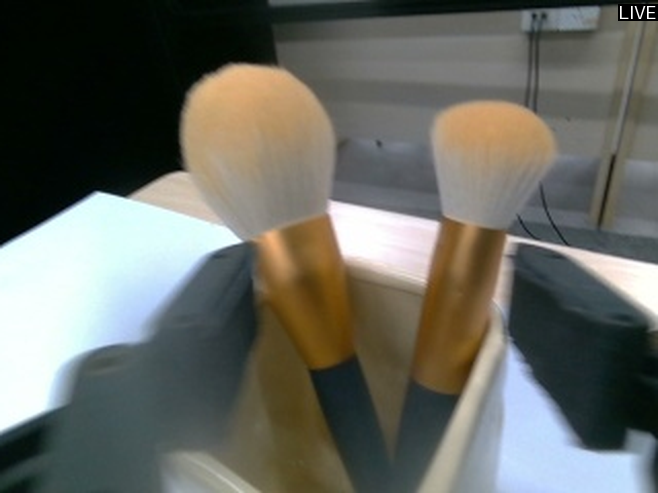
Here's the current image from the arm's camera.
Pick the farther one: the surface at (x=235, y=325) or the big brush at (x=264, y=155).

The big brush at (x=264, y=155)

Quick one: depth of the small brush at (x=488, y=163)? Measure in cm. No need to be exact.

About 10 centimeters

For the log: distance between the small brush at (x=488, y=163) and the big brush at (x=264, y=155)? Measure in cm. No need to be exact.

About 6 centimeters

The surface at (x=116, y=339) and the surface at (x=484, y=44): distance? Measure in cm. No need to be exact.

About 123 centimeters

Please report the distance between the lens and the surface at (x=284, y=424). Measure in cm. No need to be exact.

About 18 centimeters

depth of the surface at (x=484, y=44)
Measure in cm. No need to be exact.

About 121 centimeters

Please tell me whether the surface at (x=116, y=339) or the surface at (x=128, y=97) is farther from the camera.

The surface at (x=128, y=97)

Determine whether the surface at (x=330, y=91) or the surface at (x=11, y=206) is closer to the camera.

The surface at (x=11, y=206)

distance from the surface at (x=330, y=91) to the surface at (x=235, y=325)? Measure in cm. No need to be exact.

About 158 centimeters

